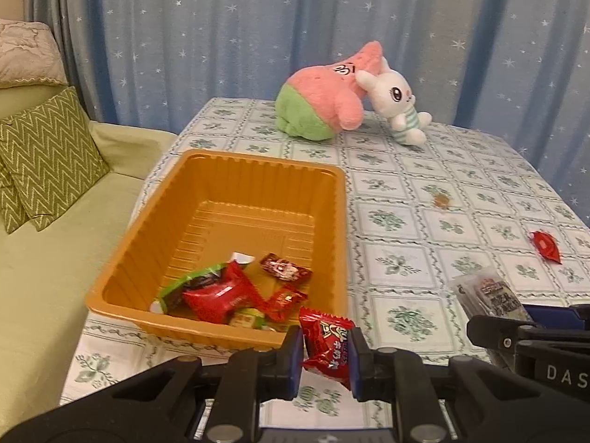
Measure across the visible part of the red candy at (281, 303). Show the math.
Actual span ≈ 3.9 cm
Edge pixels: (268, 317), (296, 290)
Span in pixels = √((296 - 268)² + (317 - 290)²) = 39 px
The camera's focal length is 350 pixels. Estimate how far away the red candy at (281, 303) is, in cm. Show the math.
Depth = focal length × actual span / span in pixels = 350 × 3.9 / 39 = 35.0 cm
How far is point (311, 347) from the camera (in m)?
0.151
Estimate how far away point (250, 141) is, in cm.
61.4
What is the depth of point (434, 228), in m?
0.487
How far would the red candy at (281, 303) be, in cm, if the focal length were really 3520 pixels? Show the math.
Depth = focal length × actual span / span in pixels = 3520 × 3.9 / 39 = 352.0 cm
